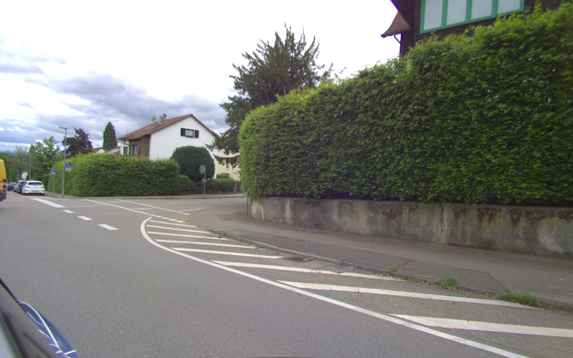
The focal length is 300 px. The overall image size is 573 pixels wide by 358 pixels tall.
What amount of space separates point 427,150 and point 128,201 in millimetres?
23915

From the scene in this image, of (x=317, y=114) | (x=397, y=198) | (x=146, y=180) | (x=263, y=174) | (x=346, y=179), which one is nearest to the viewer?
(x=397, y=198)

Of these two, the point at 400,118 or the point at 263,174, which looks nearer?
the point at 400,118

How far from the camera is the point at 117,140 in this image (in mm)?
43419

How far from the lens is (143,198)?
88.3ft

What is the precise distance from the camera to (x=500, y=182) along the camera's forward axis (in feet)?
21.0

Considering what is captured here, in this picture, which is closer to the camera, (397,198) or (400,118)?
(400,118)

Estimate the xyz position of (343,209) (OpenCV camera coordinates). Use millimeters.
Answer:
(1907, 944, 9212)

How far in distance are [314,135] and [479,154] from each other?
456 centimetres

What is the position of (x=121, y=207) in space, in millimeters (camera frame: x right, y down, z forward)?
(-10251, 1834, 18949)

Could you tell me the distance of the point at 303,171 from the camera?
33.0ft

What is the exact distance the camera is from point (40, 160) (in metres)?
62.0

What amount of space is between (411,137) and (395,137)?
1.90 ft

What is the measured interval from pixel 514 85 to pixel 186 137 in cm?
3740

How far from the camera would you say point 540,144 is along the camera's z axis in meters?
5.93

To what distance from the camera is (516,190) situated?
20.6ft

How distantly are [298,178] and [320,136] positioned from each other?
1718 millimetres

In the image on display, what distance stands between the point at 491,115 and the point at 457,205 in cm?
213

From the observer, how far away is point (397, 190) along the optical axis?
7.92 meters

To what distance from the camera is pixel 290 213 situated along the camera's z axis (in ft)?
35.6

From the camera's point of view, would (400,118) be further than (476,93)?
Yes

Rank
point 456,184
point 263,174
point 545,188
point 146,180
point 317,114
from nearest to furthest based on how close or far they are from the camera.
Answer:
point 545,188 < point 456,184 < point 317,114 < point 263,174 < point 146,180

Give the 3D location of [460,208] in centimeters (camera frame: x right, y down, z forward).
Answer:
(427, 71, 714)
